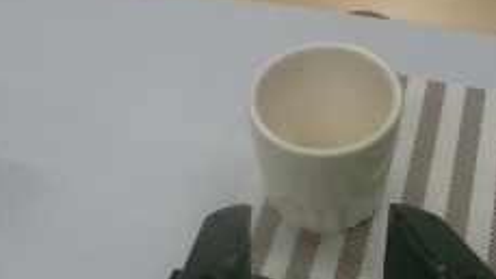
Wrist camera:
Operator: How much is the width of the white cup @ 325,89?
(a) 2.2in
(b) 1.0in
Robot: (a)
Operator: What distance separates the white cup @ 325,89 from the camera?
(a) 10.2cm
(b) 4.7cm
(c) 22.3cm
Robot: (c)
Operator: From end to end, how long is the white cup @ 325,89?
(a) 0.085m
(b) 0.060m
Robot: (a)
